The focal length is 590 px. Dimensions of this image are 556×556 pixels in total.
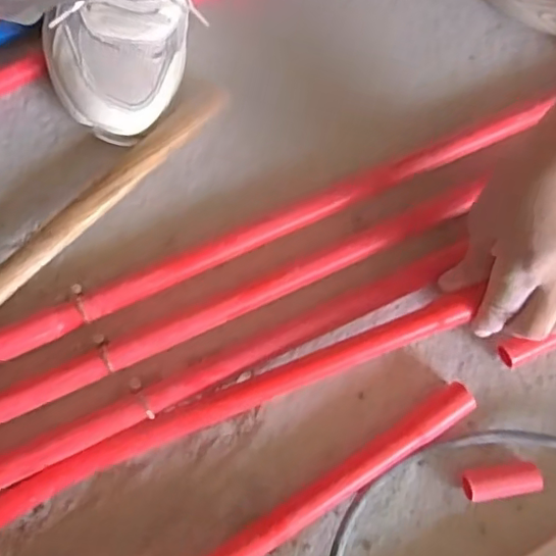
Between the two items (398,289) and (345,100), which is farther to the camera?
(345,100)

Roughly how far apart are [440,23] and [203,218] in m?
0.280

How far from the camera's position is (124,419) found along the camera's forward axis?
1.376ft

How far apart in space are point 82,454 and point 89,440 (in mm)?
11

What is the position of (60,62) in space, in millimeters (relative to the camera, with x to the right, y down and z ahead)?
(-170, -169, 458)

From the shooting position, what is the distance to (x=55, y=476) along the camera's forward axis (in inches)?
16.23

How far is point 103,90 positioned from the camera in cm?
45.1

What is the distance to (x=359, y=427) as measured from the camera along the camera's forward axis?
44.0 cm

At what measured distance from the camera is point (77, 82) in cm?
45.3

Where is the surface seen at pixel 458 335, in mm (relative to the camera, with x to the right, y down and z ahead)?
(137, 43, 452)

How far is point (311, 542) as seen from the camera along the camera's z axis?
0.415m

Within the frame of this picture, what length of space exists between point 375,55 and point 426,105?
6.7 centimetres

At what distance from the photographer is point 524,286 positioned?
14.82 inches

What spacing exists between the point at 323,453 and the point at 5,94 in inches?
15.56

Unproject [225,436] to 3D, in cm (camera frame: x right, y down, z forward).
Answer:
(-3.9, 11.6, 43.6)

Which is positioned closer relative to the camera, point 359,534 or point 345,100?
point 359,534

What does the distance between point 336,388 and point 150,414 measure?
13.6 cm

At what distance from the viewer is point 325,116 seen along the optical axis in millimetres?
505

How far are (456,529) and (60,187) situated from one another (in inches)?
15.69

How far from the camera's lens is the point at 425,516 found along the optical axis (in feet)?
1.379

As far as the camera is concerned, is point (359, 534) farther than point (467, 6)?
No
